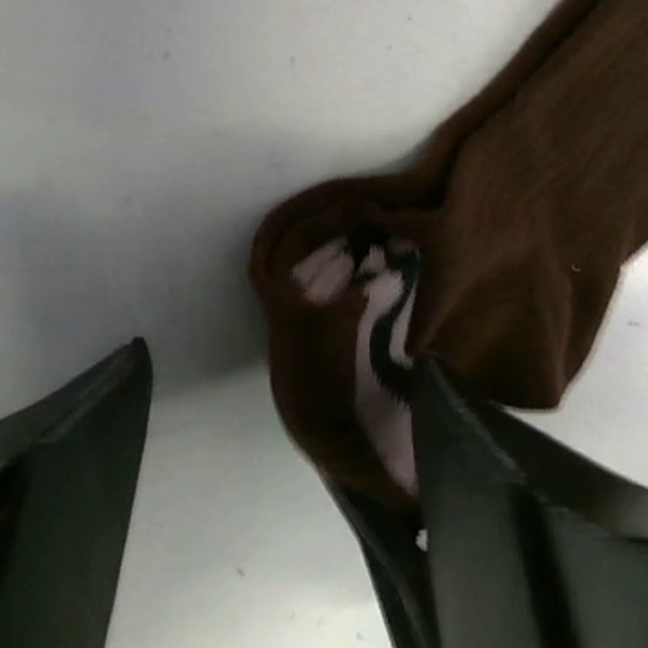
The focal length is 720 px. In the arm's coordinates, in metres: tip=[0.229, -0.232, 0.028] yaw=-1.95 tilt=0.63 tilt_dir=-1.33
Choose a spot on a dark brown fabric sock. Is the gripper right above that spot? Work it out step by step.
Dark brown fabric sock: at (526, 201)
Spot straight below the gripper: (280, 364)
Error right in the picture ~ 0.075 m
Error up in the picture ~ 0.017 m
Picture right, in the arm's axes = (cos(yaw), sin(yaw)) = (cos(-1.95), sin(-1.95)) = (-0.370, -0.929)
Picture up, in the arm's axes = (-sin(yaw), cos(yaw)) = (0.929, -0.370)
Move = error right * picture right + error up * picture up = 0.075 * (-0.370, -0.929) + 0.017 * (0.929, -0.370) = (-0.012, -0.076) m
Target = tip + move = (0.229, -0.232) + (-0.012, -0.076) = (0.217, -0.308) m
Length of the move = sqrt((-0.012)**2 + (-0.076)**2) = 0.077 m
Lined up (within 0.02 m)? 0.077 >= 0.02, so no
